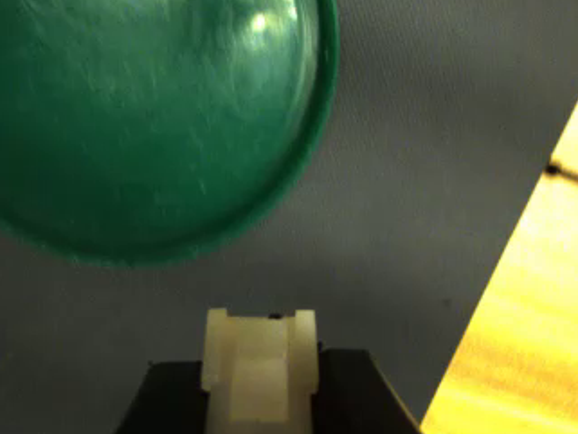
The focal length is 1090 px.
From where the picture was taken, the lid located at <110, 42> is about 192 millimeters away.
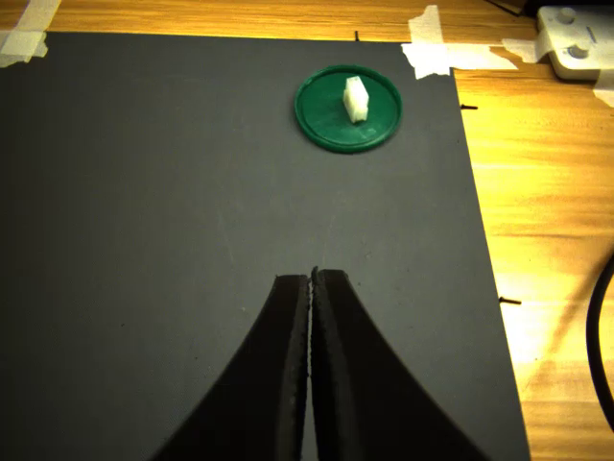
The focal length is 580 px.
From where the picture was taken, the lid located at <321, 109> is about 400 millimeters away.
